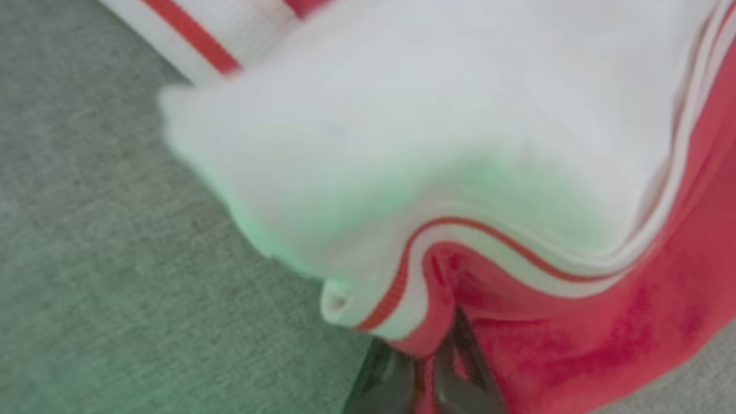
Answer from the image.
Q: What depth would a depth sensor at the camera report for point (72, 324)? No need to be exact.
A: approximately 9 centimeters
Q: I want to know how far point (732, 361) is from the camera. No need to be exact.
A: approximately 11 centimeters
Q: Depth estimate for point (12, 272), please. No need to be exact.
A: approximately 9 centimeters
